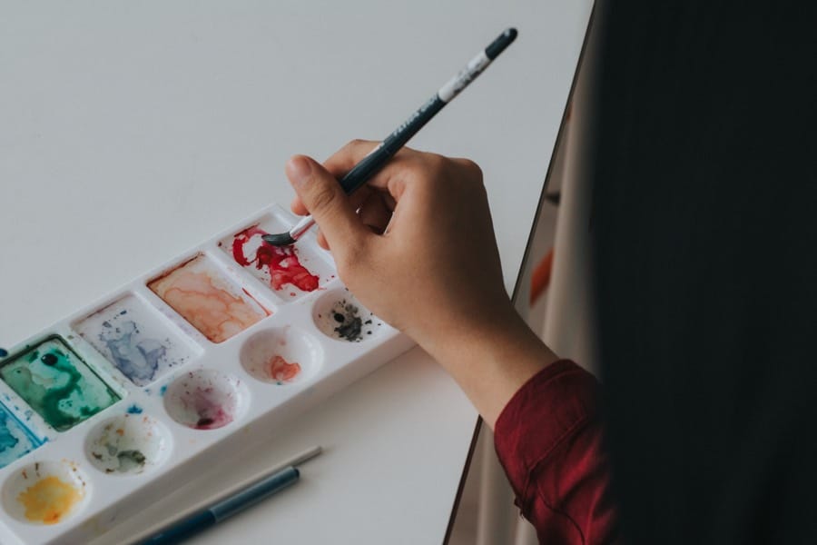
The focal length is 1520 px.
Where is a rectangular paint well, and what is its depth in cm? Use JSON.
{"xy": [134, 340], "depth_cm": 76.5}
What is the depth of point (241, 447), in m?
0.735
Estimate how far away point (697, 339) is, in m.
0.589
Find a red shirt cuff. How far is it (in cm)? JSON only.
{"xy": [543, 420], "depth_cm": 72.9}
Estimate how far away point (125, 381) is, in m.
0.741
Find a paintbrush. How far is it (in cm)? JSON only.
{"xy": [405, 132], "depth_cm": 76.6}
